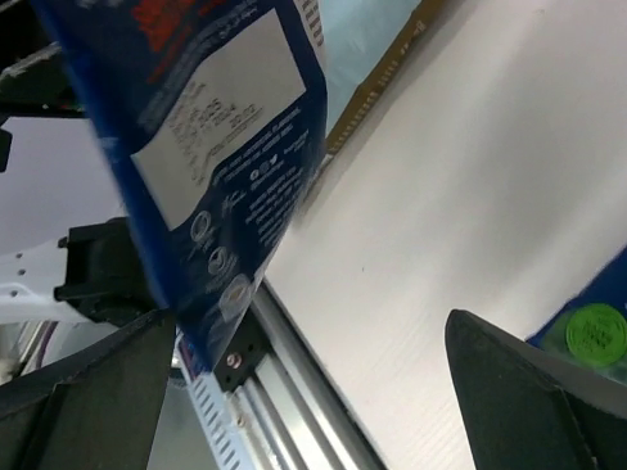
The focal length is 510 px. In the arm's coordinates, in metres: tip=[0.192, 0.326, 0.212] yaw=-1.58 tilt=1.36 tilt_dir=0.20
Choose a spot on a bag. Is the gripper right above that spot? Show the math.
Bag: pixel (189, 40)
Going straight down, the gripper lands at: (556, 388)
Offset right in the image ≈ 0.024 m (measured parallel to the ground, though from here the point appears left of the landing spot)
Offset up in the image ≈ 0.048 m
Image right, in the arm's axes = (cos(yaw), sin(yaw)) = (cos(-1.58), sin(-1.58)) = (-0.009, -1.000)
Image up, in the arm's axes = (-sin(yaw), cos(yaw)) = (1.000, -0.009)
Move = offset right × image right + offset up × image up = 0.024 × (-0.009, -1.000) + 0.048 × (1.000, -0.009) = (0.048, -0.024) m
Target = tip + move = (0.192, 0.326) + (0.048, -0.024) = (0.240, 0.302) m
Length of the move = √(0.048² + (-0.024)²) = 0.054 m
Lined up (within 0.02 m)? 0.054 ≥ 0.02, so no
